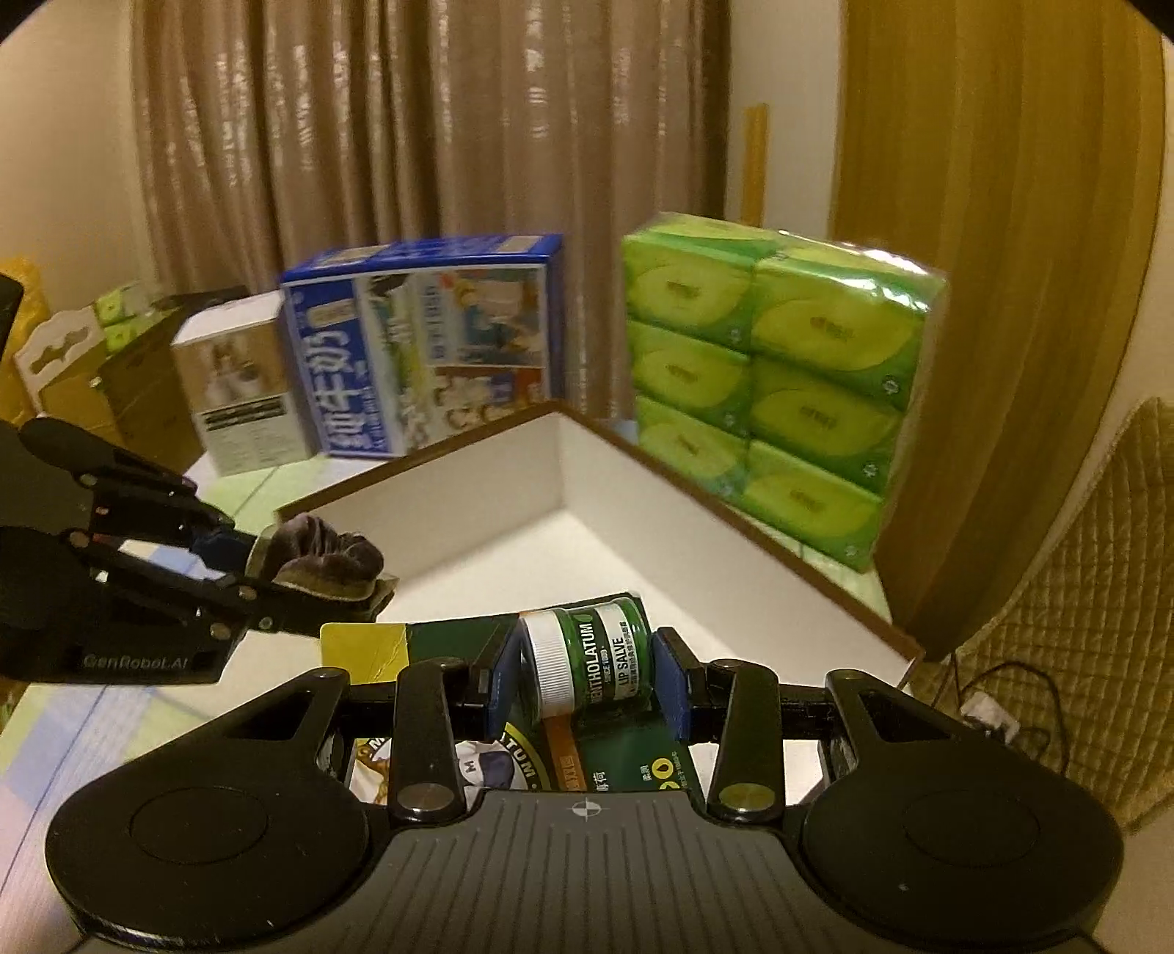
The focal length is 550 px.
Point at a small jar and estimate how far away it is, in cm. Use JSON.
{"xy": [585, 654], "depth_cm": 13.2}
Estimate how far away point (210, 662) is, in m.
0.126
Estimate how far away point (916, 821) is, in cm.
4.6
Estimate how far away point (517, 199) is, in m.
1.278
